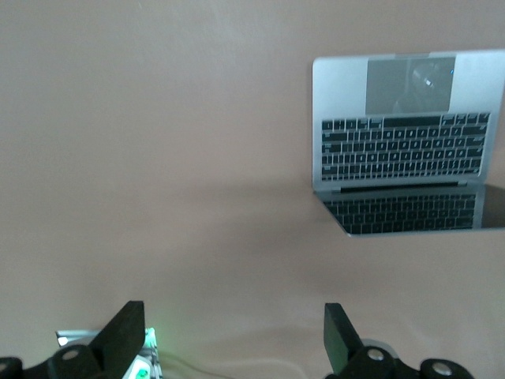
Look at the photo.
How distant is the laptop at <405, 124> from the gripper fingertips (inches)? Reply in plain English.
=> Close to 17.7 inches.
How far are you from the black keyboard at <379, 148>? Measure from the fingertips. (in inches) Reply in plain English.
=> Looks like 16.7 inches.
